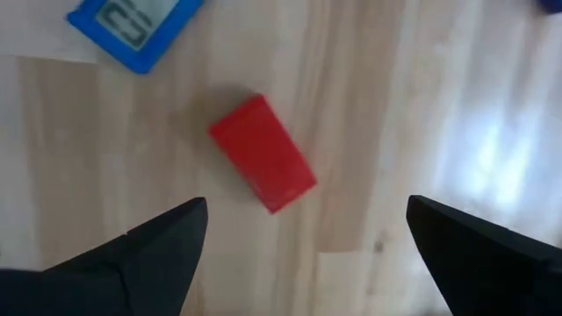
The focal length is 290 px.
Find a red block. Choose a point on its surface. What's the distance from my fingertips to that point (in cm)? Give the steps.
Where the fingertips would meet: at (314, 206), depth: about 10.9 cm
Red block: at (262, 154), depth: about 15.3 cm
Forward = object depth - fingertip depth = 15.3 - 10.9 = 4.4 cm
Right of the fingertips: about -2.3 cm
Down from the fingertips: about -2.0 cm
Total distance = sqrt(forward^2 + right^2 + down^2) = sqrt(4.4^2 + (-2.3)^2 + (-2.0)^2) = 5.4 cm
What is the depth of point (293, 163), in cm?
16.0
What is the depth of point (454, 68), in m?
0.19
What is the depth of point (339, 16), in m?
0.16
